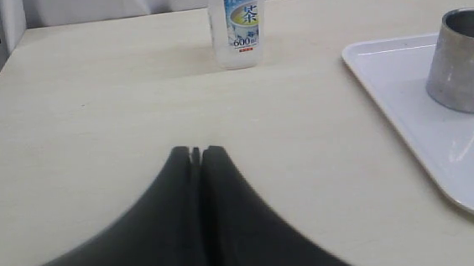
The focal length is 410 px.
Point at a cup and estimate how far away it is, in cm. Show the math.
Pixel: (450, 82)
Endpoints: (450, 12), (450, 107)
Size in pixels = 107 − 12 = 95 px
Actual size ≈ 9.4 cm
Depth = focal length × actual size / size in pixels = 410 × 9.4 / 95 = 40.6 cm
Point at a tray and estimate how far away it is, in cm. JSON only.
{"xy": [391, 68], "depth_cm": 47.7}
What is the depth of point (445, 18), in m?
0.405
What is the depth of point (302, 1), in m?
0.662
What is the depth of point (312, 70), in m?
0.492
